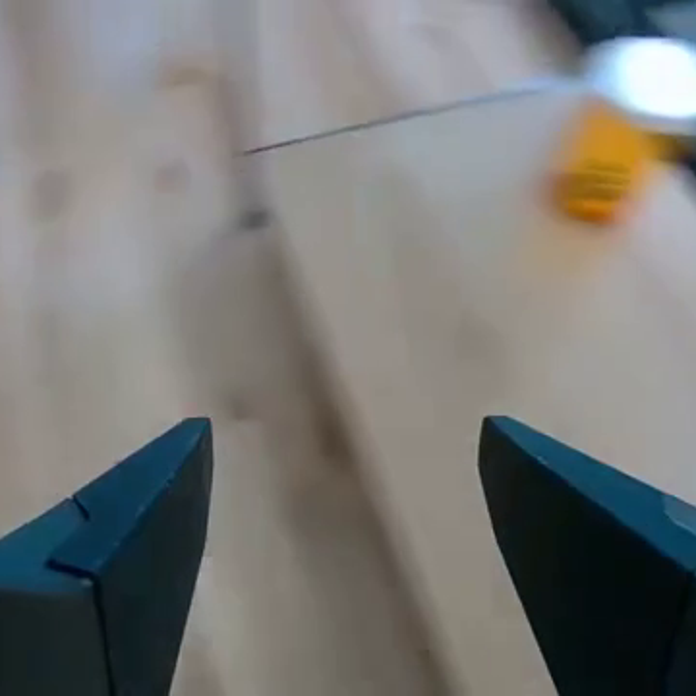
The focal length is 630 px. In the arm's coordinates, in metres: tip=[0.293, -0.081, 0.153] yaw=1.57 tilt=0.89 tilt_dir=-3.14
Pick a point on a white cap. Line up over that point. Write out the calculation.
White cap: at (664, 78)
Going straight down, the gripper lands at: (332, 604)
Error right in the picture ≈ 0.133 m
Error up in the picture ≈ 0.181 m
Picture right, in the arm's axes = (cos(yaw), sin(yaw)) = (cos(1.57), sin(1.57)) = (0.001, 1.000)
Picture up, in the arm's axes = (-sin(yaw), cos(yaw)) = (-1.000, 0.001)
Move = error right × picture right + error up × picture up = 0.133 × (0.001, 1.000) + 0.181 × (-1.000, 0.001) = (-0.181, 0.133) m
New position = tip + move = (0.293, -0.081) + (-0.181, 0.133) = (0.112, 0.052) m
Length of the move = √((-0.181)² + 0.133²) = 0.225 m
Already lined up (within 0.02 m)? 0.225 ≥ 0.02, so no
